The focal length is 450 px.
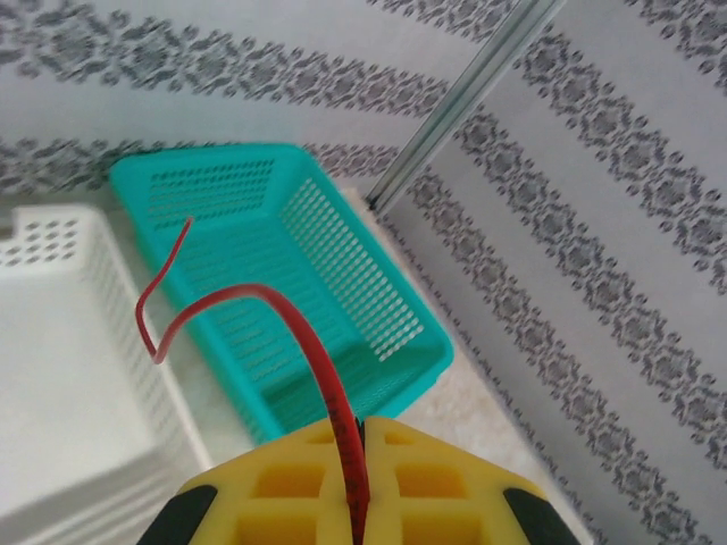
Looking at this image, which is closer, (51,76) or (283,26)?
(51,76)

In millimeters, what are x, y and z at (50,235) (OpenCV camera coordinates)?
(-282, -38, 409)

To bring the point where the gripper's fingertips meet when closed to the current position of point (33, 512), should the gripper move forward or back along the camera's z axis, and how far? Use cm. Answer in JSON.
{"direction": "forward", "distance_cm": 24.0}

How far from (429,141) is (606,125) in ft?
0.86

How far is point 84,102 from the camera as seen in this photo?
1.293 feet

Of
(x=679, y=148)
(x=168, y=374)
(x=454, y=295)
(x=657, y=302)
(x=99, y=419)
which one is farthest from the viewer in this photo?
(x=454, y=295)

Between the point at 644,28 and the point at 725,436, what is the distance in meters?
0.50

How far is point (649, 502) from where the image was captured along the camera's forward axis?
0.62 meters

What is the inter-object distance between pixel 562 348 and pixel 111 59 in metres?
0.66

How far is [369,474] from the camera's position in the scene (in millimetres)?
68

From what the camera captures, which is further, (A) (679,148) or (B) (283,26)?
(A) (679,148)

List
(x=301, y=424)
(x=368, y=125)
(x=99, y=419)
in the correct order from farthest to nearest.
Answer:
(x=368, y=125), (x=301, y=424), (x=99, y=419)

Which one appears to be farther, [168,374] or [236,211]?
[236,211]

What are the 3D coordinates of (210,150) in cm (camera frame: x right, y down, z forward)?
(-16.4, -14.2, 50.3)

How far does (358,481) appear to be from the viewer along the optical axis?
2.53 inches

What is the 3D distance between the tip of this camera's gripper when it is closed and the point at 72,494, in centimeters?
36.9

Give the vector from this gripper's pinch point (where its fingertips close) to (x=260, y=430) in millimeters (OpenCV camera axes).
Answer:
(-79, 93, 274)

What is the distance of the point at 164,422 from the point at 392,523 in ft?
1.22

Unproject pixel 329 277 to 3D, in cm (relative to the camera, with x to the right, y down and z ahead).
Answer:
(-3.5, 0.2, 60.6)

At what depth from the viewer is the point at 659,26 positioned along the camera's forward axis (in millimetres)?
510

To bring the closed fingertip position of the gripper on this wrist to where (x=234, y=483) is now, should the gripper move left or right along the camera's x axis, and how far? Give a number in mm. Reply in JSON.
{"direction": "left", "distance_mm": 19}

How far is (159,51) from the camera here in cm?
39.2

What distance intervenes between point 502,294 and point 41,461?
2.034ft

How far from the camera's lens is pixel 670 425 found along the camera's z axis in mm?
580

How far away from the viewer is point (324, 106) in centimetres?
56.8

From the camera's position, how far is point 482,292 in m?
0.74

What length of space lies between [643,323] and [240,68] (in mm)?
581
